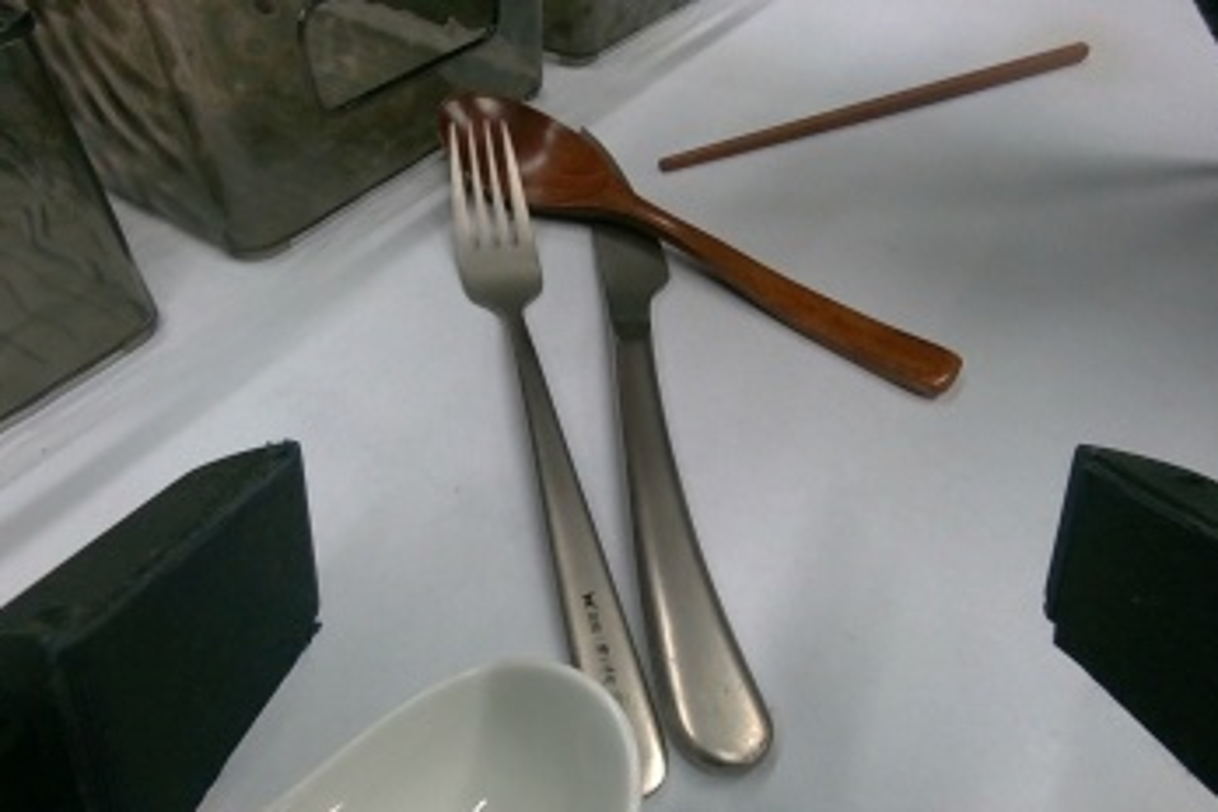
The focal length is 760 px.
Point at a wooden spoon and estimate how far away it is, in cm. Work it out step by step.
Position in the image: (579, 183)
Opposite edges: (443, 114), (959, 364)
Size in the image = √((959 − 443)² + (364 − 114)²) = 573 px
Real size ≈ 17.7 cm
Depth = focal length × real size ÷ size in the image = 760 × 17.7 ÷ 573 = 23.5 cm
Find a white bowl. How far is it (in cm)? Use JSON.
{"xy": [502, 761], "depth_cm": 12.3}
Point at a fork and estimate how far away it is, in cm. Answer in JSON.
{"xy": [495, 253], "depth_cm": 22.5}
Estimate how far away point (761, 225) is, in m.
0.255
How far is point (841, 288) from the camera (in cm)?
23.4
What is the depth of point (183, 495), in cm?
7.3
